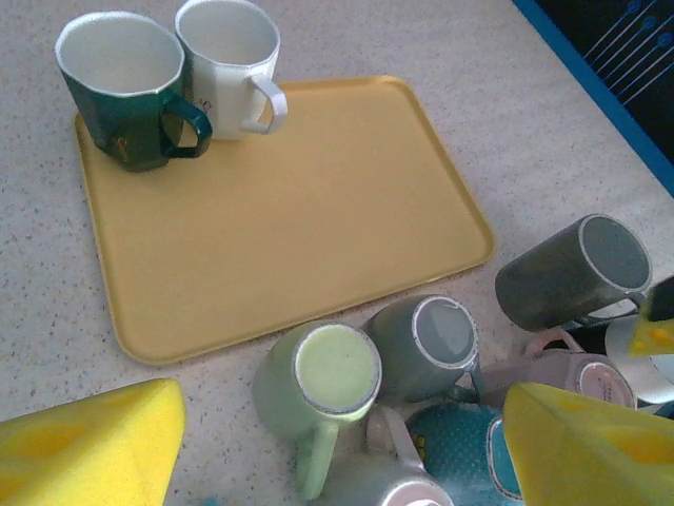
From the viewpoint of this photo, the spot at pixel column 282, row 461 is 311 millimeters away.
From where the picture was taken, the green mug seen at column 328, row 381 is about 246 millimeters away.
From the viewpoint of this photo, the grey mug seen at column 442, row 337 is 280 millimeters away.
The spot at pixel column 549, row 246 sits 375 millimeters from the camera.
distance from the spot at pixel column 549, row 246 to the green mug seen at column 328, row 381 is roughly 253 millimeters
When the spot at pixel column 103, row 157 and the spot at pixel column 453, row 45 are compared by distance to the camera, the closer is the spot at pixel column 103, row 157.
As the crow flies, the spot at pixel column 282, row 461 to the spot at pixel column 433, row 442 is 115 millimeters.
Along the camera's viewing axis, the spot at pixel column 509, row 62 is 631 millimeters out.
